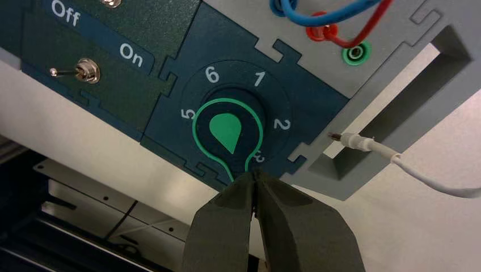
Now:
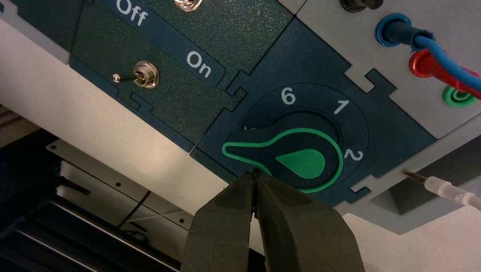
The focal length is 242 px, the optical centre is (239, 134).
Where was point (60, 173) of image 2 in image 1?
[49, 192]
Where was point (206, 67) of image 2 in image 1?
[137, 57]
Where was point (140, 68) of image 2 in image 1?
[80, 64]
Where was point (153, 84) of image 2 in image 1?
[95, 79]
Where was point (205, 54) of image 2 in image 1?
[135, 45]
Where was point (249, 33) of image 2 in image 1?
[167, 20]
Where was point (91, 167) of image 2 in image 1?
[78, 183]
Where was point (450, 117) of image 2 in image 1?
[354, 75]
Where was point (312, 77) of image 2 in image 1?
[228, 54]
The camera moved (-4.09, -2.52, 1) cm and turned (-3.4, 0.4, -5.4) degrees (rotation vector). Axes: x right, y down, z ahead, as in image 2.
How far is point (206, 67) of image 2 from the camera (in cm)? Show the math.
In image 1: (137, 57)
Lens distortion: small
Without the rotation = (137, 57) rotated by (3.4, -0.4, 5.4) degrees = (141, 31)
Disparity in x = 141 - 206 = -65 px
Pixels from centre = 141 - 239 = -98 px
Depth = (focal length * move right - pixels from centre * move ahead) / disparity = (242 * (-4.09) - (-98) * 1) / (-65) = (-989.78 - (-98)) / (-65) = -891.78 / (-65) = 13.7 cm
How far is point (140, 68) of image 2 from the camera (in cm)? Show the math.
In image 1: (80, 64)
Lens distortion: small
Without the rotation = (80, 64) rotated by (3.4, -0.4, 5.4) degrees = (82, 33)
Disparity in x = 82 - 140 = -58 px
Pixels from centre = 82 - 239 = -157 px
Depth = (focal length * move right - pixels from centre * move ahead) / disparity = (242 * (-4.09) - (-157) * 1) / (-58) = (-989.78 - (-157)) / (-58) = -832.78 / (-58) = 14.4 cm
